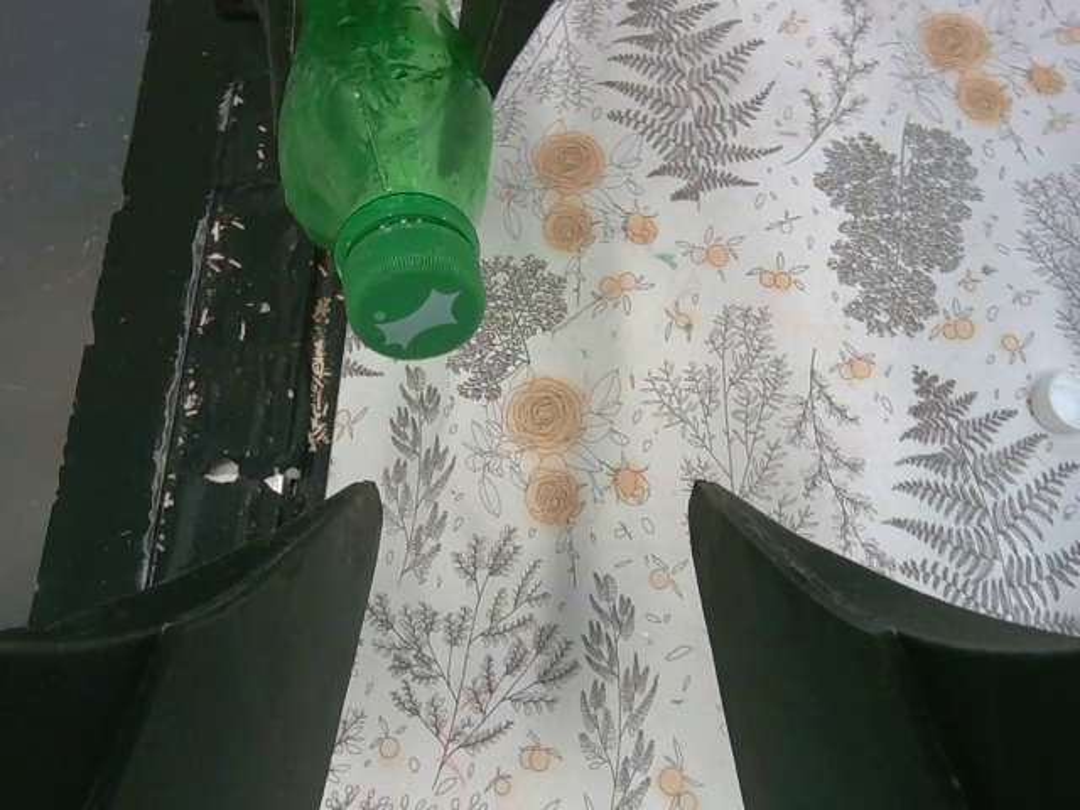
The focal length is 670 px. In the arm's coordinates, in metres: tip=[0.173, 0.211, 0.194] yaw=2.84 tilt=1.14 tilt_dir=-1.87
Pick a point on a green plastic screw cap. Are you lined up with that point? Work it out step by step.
Green plastic screw cap: at (407, 252)
Where the gripper would land, going straight down: (543, 550)
Offset right in the image ≈ -0.025 m
Offset up in the image ≈ 0.044 m
Image right, in the arm's axes = (cos(yaw), sin(yaw)) = (cos(2.84), sin(2.84)) = (-0.955, 0.297)
Image up, in the arm's axes = (-sin(yaw), cos(yaw)) = (-0.297, -0.955)
Move = offset right × image right + offset up × image up = -0.025 × (-0.955, 0.297) + 0.044 × (-0.297, -0.955) = (0.011, -0.049) m
Target = tip + move = (0.173, 0.211) + (0.011, -0.049) = (0.184, 0.162) m
Distance to move = √(0.011² + (-0.049)²) = 0.050 m
Lined up (within 0.02 m)? 0.050 ≥ 0.02, so no
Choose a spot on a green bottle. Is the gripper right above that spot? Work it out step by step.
Green bottle: at (383, 127)
Where the gripper would land, going straight down: (543, 550)
Offset right in the image ≈ -0.035 m
Offset up in the image ≈ 0.081 m
Image right, in the arm's axes = (cos(yaw), sin(yaw)) = (cos(2.84), sin(2.84)) = (-0.955, 0.297)
Image up, in the arm's axes = (-sin(yaw), cos(yaw)) = (-0.297, -0.955)
Move = offset right × image right + offset up × image up = -0.035 × (-0.955, 0.297) + 0.081 × (-0.297, -0.955) = (0.009, -0.088) m
Target = tip + move = (0.173, 0.211) + (0.009, -0.088) = (0.182, 0.123) m
Distance to move = √(0.009² + (-0.088)²) = 0.088 m
Lined up (within 0.02 m)? 0.088 ≥ 0.02, so no
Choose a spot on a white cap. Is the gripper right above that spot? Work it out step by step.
White cap: at (1052, 392)
Where the gripper would land, going straight down: (543, 550)
Offset right in the image ≈ 0.251 m
Offset up in the image ≈ 0.074 m
Image right, in the arm's axes = (cos(yaw), sin(yaw)) = (cos(2.84), sin(2.84)) = (-0.955, 0.297)
Image up, in the arm's axes = (-sin(yaw), cos(yaw)) = (-0.297, -0.955)
Move = offset right × image right + offset up × image up = 0.251 × (-0.955, 0.297) + 0.074 × (-0.297, -0.955) = (-0.262, 0.004) m
Target = tip + move = (0.173, 0.211) + (-0.262, 0.004) = (-0.089, 0.215) m
Distance to move = √((-0.262)² + 0.004²) = 0.262 m
Lined up (within 0.02 m)? 0.262 ≥ 0.02, so no
